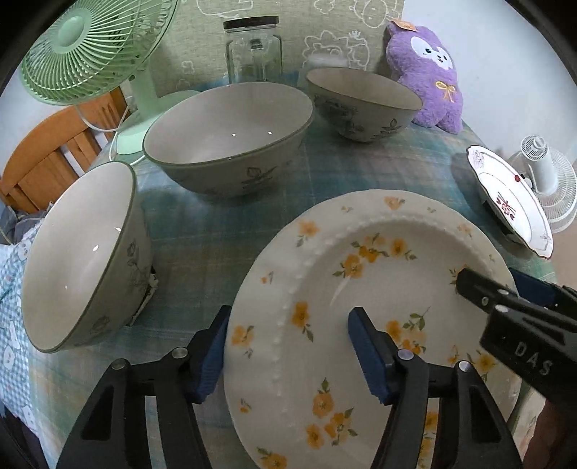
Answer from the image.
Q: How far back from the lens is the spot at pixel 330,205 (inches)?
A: 5.1 in
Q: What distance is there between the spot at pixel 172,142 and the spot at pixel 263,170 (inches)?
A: 3.4 in
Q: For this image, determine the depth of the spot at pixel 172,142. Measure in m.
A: 0.140 m
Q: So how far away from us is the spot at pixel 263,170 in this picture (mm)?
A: 124 mm
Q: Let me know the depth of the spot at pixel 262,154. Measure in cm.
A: 10.9 cm
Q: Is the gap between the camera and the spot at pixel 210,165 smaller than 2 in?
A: Nope
